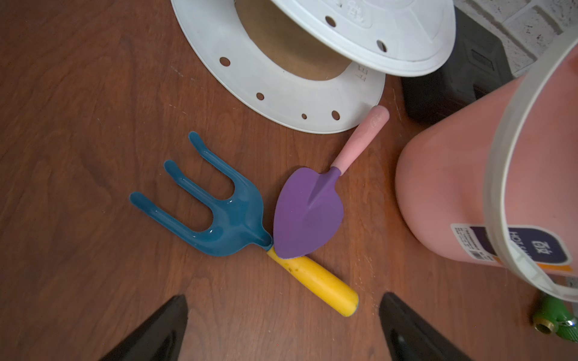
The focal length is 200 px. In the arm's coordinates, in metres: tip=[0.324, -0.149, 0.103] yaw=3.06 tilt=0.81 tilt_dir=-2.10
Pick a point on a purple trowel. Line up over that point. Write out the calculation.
Purple trowel: pixel (310, 206)
Where the gripper would land: (240, 272)
Gap right in the picture ≈ 0.066 m
Gap up in the picture ≈ 0.057 m
Picture right, in the arm's axes = (cos(yaw), sin(yaw)) = (cos(3.06), sin(3.06)) = (-0.997, 0.082)
Picture up, in the arm's axes = (-sin(yaw), cos(yaw)) = (-0.082, -0.997)
Move = gap right * picture right + gap up * picture up = 0.066 * (-0.997, 0.082) + 0.057 * (-0.082, -0.997) = (-0.070, -0.051) m
New position = tip + move = (0.324, -0.149) + (-0.070, -0.051) = (0.254, -0.200) m
Length of the move = sqrt((-0.070)^2 + (-0.051)^2) = 0.087 m
Already lined up (within 0.02 m)? 0.087 >= 0.02, so no
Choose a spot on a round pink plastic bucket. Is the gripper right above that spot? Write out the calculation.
Round pink plastic bucket: pixel (486, 167)
Where the gripper would land: (240, 272)
Gap right in the picture ≈ 0.157 m
Gap up in the picture ≈ 0.075 m
Picture right, in the arm's axes = (cos(yaw), sin(yaw)) = (cos(3.06), sin(3.06)) = (-0.997, 0.082)
Picture up, in the arm's axes = (-sin(yaw), cos(yaw)) = (-0.082, -0.997)
Move = gap right * picture right + gap up * picture up = 0.157 * (-0.997, 0.082) + 0.075 * (-0.082, -0.997) = (-0.163, -0.062) m
New position = tip + move = (0.324, -0.149) + (-0.163, -0.062) = (0.161, -0.211) m
Length of the move = sqrt((-0.163)^2 + (-0.062)^2) = 0.174 m
Lined up (within 0.02 m)? 0.174 >= 0.02, so no
